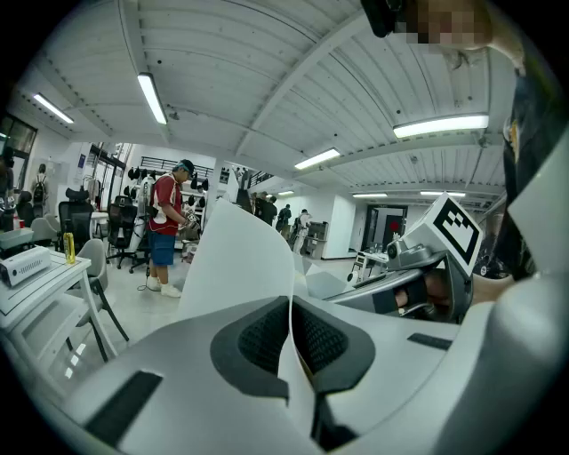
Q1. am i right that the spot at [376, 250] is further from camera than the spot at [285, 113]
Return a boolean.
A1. True

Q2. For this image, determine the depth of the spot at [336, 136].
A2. About 2.22 metres from the camera.

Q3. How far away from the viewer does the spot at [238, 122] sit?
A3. It's roughly 2.16 metres from the lens.

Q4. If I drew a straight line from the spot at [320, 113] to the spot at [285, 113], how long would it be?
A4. Straight line: 0.58 metres.

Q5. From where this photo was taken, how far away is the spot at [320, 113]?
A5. The depth is 1.71 metres.

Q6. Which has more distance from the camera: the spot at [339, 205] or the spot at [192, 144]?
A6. Probably the spot at [339, 205].

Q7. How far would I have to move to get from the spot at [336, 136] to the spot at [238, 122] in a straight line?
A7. It comes to 1.95 metres.

